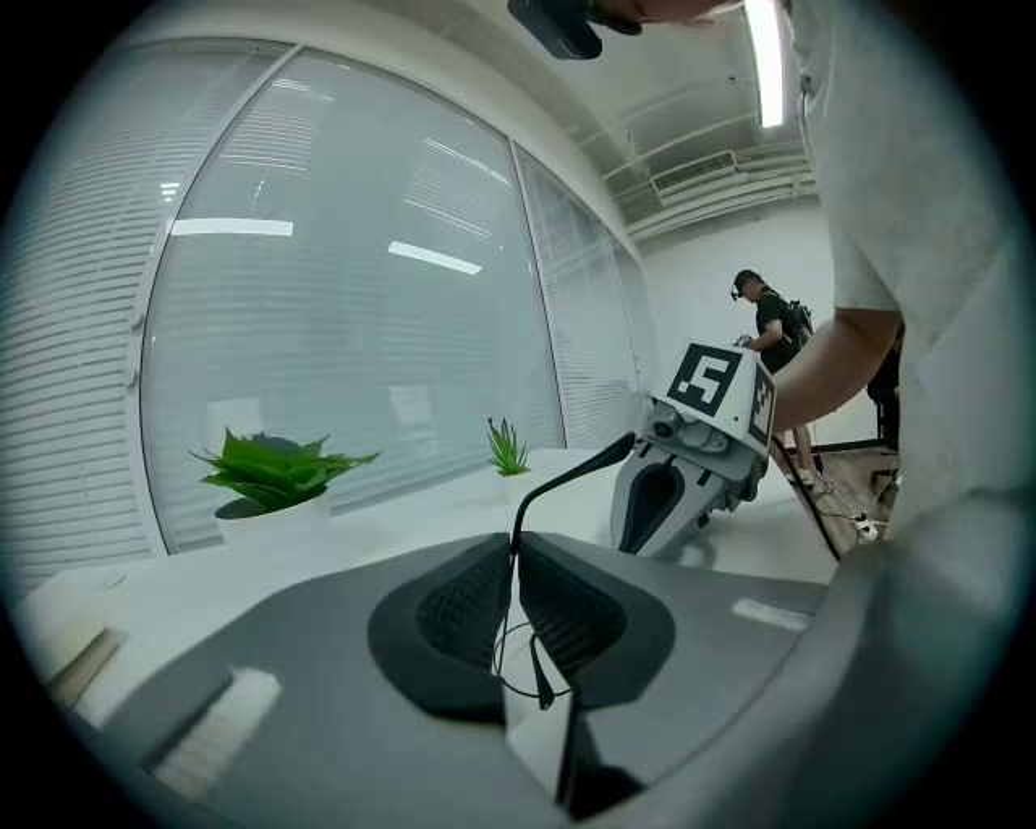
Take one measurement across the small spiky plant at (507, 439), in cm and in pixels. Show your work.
Actual size ~ 9.0 cm
Edge pixels: (504, 418), (512, 475)
Size in pixels = sqrt((512 - 504)**2 + (475 - 418)**2) = 58 px
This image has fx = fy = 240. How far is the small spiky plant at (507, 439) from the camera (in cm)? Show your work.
Depth = focal length * actual size / size in pixels = 240 * 9.0 / 58 = 37.2 cm
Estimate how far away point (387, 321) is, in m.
0.48
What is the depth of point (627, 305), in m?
1.71
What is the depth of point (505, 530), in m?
0.28
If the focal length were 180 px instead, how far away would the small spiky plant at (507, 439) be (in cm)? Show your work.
Depth = focal length * actual size / size in pixels = 180 * 9.0 / 58 = 27.9 cm
